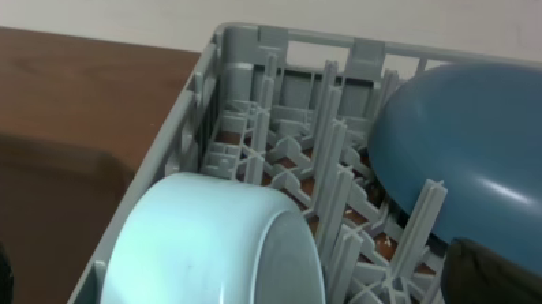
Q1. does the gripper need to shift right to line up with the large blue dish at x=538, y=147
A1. yep

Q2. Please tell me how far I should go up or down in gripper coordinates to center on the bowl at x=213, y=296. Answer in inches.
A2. down by 1.6 inches

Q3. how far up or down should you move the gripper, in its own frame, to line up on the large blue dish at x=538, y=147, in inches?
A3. down by 2.3 inches

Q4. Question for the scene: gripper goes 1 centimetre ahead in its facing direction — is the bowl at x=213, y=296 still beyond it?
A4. yep

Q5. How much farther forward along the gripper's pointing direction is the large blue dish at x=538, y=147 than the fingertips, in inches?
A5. approx. 6.7 inches

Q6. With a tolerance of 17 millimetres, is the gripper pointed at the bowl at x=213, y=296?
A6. nope

